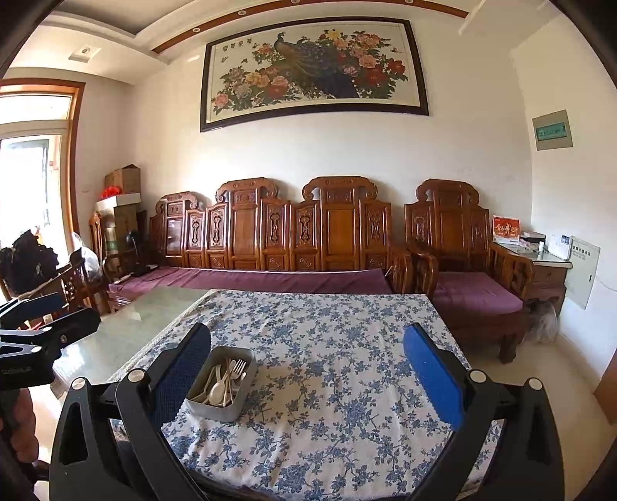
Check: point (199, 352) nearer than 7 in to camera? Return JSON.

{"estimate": true}

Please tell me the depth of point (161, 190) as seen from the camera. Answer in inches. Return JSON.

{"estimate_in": 74.2}

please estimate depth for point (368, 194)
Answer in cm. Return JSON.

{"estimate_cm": 155.9}

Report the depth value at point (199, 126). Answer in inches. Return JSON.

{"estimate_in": 65.6}

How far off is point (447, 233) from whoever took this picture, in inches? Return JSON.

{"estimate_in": 57.8}

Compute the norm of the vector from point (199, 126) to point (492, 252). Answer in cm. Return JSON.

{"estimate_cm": 254.0}

